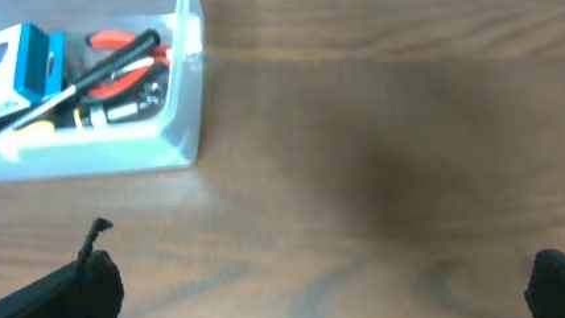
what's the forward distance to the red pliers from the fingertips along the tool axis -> Around 292 mm to go.
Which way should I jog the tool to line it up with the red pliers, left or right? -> Should be left.
